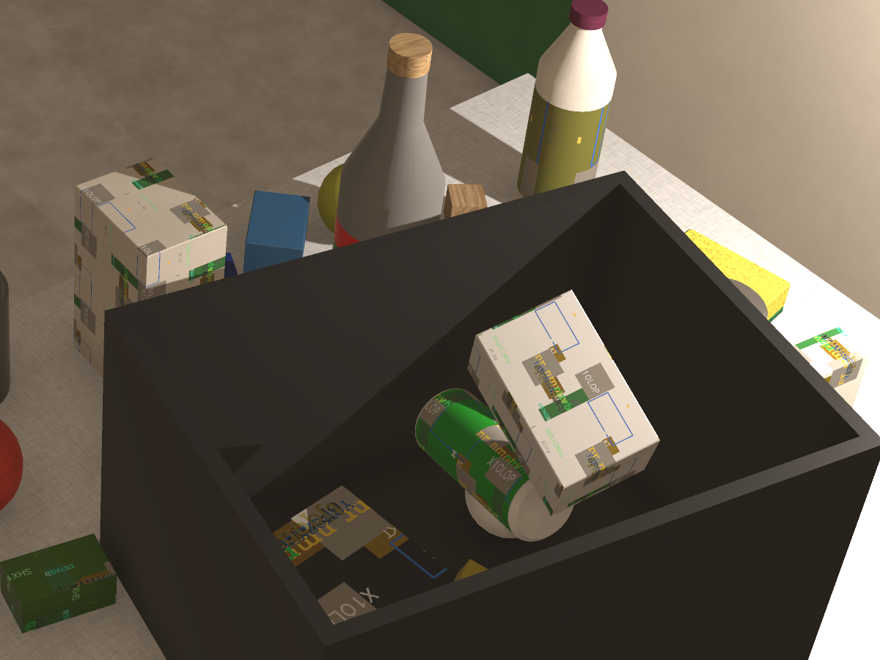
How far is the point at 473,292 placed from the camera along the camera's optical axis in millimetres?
1512

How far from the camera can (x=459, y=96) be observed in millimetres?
3335

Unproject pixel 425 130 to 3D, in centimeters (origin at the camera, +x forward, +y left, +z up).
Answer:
(151.8, 1.0, 14.1)

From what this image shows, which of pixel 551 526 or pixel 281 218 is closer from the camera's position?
pixel 551 526

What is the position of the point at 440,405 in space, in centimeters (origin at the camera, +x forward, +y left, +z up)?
(149.8, 0.0, -5.3)

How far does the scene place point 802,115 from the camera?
189.2 centimetres

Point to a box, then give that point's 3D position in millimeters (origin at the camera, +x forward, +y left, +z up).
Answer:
[58,583], at (1428, 255, -169)

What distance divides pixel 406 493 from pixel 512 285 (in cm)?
17.4

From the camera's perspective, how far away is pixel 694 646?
1.390 metres

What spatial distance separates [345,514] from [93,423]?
8.66 inches

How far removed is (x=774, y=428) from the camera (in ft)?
4.692

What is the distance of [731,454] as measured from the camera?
1483 mm

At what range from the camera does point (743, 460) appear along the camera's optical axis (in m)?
1.472

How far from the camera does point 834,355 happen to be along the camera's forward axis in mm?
1478

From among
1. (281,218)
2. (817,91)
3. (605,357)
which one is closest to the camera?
(605,357)

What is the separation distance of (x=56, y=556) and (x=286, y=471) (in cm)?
18.0

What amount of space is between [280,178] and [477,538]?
1647 millimetres

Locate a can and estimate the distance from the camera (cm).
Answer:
(484,463), 144.3 cm

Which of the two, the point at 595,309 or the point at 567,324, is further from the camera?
the point at 595,309
